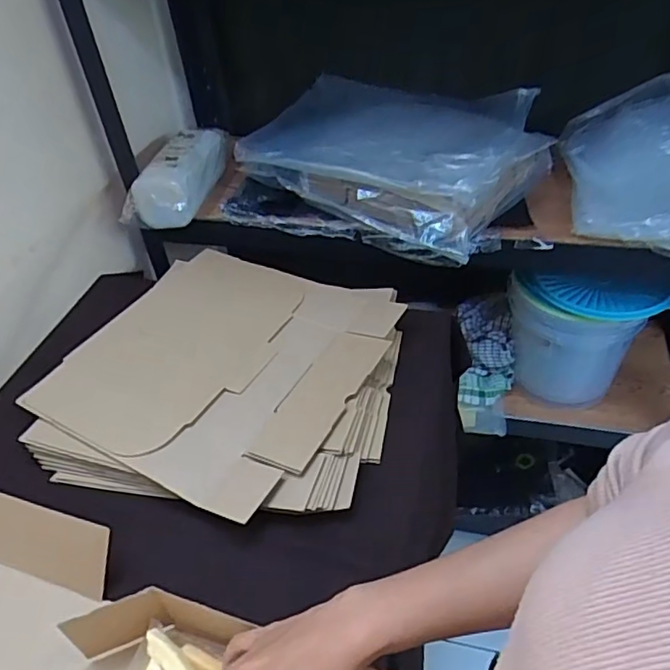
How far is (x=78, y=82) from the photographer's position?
0.771 m

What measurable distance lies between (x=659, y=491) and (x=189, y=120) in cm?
101.9

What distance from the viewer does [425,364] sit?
0.822 m

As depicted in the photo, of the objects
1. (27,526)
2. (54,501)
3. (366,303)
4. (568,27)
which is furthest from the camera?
(568,27)

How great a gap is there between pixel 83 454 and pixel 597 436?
828 mm

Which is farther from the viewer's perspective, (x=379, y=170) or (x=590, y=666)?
(x=379, y=170)

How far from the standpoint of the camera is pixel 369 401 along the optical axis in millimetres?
652

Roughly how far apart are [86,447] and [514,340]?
719mm

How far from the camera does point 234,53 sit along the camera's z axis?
1016 millimetres

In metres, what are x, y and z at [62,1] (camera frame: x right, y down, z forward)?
(-0.329, -0.403, 0.695)

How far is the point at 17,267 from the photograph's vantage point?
2.499 ft

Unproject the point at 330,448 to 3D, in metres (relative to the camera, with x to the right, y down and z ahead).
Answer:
(-0.005, 0.117, 0.594)

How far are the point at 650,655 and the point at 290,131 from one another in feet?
2.796

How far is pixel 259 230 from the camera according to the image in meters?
0.869

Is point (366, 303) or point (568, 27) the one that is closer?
point (366, 303)

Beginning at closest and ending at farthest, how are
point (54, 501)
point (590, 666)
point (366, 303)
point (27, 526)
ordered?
point (590, 666), point (27, 526), point (54, 501), point (366, 303)

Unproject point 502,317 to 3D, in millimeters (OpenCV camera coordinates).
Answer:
(310, -33, 1062)

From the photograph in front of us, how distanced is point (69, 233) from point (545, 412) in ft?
2.758

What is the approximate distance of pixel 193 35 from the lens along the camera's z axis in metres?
0.918

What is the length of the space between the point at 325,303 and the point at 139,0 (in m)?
0.552

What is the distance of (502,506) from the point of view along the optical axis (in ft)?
4.138

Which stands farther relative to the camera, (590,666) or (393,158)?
(393,158)

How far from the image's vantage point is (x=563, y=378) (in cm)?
97.8
